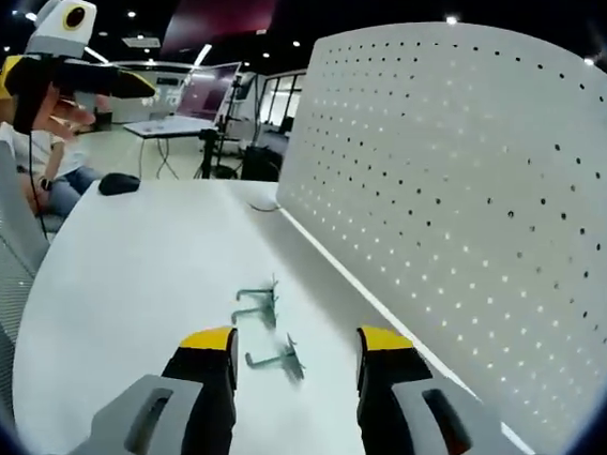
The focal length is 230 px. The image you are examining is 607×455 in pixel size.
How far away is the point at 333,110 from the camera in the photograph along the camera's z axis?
1.045ft

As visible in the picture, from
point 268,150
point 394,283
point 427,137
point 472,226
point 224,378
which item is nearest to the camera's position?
point 224,378

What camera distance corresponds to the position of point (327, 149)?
1.114ft

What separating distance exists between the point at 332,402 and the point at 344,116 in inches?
13.64

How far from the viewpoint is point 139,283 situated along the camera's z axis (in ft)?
0.64

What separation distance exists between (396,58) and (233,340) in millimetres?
330

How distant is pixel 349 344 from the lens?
8.15 inches

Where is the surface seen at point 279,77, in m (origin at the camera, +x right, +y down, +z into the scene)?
(-0.628, -4.183, 5.305)

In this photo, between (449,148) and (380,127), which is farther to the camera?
(380,127)

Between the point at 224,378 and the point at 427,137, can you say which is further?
the point at 427,137

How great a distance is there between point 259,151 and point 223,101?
1950mm

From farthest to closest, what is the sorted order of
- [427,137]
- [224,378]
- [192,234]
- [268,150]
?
[268,150], [192,234], [427,137], [224,378]

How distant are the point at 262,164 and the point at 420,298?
2.46 metres

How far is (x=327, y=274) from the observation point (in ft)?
1.01

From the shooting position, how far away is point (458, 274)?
18.2cm

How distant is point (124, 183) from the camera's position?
34.8 cm

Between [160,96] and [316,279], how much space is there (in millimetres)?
5991

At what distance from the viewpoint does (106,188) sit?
0.32m

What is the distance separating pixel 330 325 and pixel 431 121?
244 millimetres

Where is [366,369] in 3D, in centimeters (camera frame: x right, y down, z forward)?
(2.5, 5.6, 7.4)

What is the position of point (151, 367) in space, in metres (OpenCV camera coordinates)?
(-0.119, 0.112, 0.123)

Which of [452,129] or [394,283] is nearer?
[452,129]

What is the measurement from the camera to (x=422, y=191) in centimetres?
21.5
